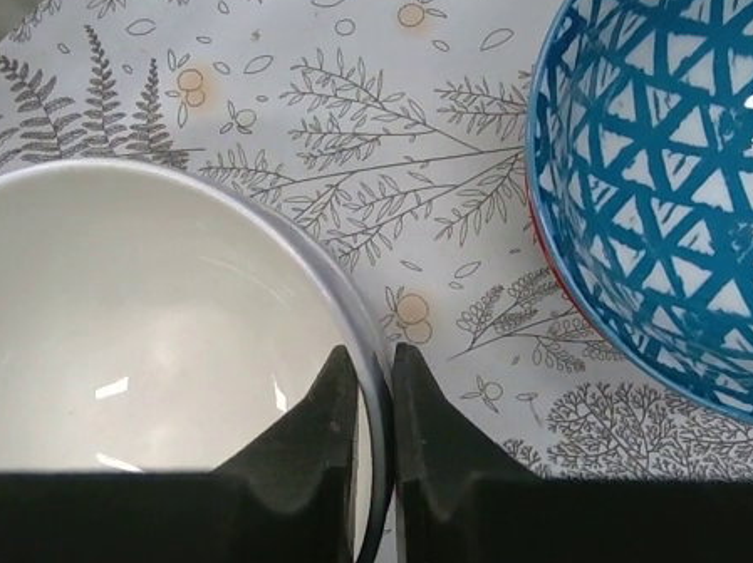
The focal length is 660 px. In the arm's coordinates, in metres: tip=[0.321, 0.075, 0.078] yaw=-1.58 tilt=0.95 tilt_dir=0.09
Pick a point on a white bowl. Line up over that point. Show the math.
White bowl: pixel (94, 315)
Going straight down, the gripper lands at: (378, 361)
Gap right in the picture ≈ -0.073 m
Gap up in the picture ≈ 0.010 m
Picture right, in the arm's axes = (cos(yaw), sin(yaw)) = (cos(-1.58), sin(-1.58)) = (-0.009, -1.000)
Picture up, in the arm's axes = (-sin(yaw), cos(yaw)) = (1.000, -0.009)
Move = gap right × picture right + gap up × picture up = -0.073 × (-0.009, -1.000) + 0.010 × (1.000, -0.009) = (0.011, 0.073) m
Goal = tip + move = (0.321, 0.075) + (0.011, 0.073) = (0.332, 0.148) m
Length of the move = √(0.011² + 0.073²) = 0.074 m
Already lined up (within 0.02 m)? 0.074 ≥ 0.02, so no
